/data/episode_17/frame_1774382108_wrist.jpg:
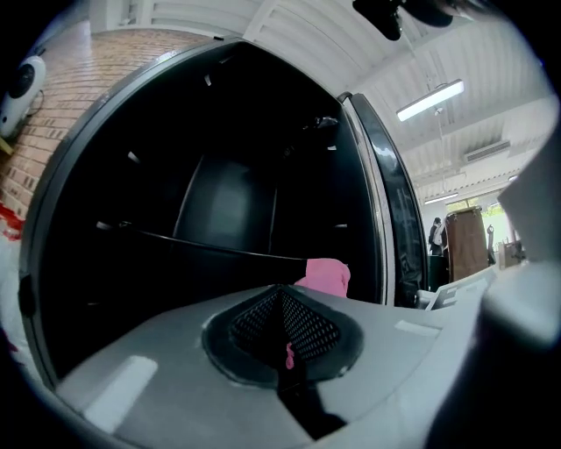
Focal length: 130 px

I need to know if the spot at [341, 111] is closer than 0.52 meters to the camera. Yes.
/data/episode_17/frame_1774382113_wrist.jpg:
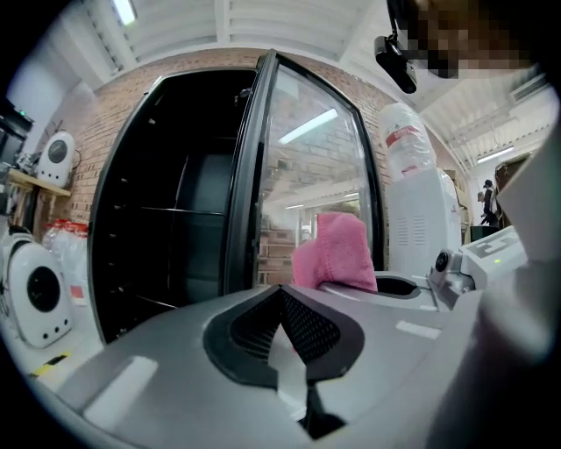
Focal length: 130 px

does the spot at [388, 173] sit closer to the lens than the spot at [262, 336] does No.
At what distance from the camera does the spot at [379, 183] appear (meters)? 0.310
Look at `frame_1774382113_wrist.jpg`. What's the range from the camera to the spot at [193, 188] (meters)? 0.479
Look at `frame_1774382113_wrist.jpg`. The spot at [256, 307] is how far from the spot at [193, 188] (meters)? 0.560
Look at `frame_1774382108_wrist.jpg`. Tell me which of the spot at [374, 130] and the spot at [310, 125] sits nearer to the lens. spot at [374, 130]
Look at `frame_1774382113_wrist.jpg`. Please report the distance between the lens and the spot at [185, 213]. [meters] 0.460
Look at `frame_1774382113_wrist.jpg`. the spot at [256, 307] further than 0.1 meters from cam No.
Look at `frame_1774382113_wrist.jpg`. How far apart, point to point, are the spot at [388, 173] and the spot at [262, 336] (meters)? 1.143
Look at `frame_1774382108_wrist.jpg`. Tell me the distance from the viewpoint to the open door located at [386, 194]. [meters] 0.180
